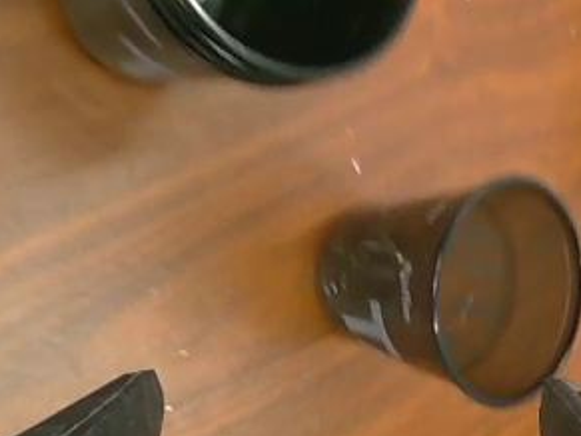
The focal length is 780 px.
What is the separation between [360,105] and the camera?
14.44 inches

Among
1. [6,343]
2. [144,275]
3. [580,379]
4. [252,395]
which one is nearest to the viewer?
[6,343]

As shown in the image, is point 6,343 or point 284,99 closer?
point 6,343

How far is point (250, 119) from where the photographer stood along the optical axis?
1.097 ft

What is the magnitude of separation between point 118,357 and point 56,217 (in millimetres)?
57

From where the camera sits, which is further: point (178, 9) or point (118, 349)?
point (118, 349)

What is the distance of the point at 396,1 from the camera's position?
0.234 m

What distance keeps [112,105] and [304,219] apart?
96 mm

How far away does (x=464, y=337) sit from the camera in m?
0.326

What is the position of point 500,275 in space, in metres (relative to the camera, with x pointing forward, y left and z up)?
(0.329, -0.091, -0.025)

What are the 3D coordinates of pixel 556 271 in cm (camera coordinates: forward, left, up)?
(31.4, -11.1, -2.2)

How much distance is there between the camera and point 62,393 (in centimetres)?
29.3

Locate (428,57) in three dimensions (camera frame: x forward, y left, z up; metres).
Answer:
(0.390, -0.070, 0.081)

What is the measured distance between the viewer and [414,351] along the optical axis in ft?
0.963

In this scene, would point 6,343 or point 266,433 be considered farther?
point 266,433

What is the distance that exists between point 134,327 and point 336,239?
0.096 metres

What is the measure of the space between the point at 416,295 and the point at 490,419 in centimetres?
17.6

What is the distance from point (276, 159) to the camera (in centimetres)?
34.2

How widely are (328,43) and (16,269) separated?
0.135m

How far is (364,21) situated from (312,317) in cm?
15.4

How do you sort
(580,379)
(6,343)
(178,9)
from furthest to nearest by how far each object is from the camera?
1. (580,379)
2. (6,343)
3. (178,9)

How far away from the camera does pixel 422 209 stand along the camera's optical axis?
0.991 ft

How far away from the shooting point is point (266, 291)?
0.339 meters
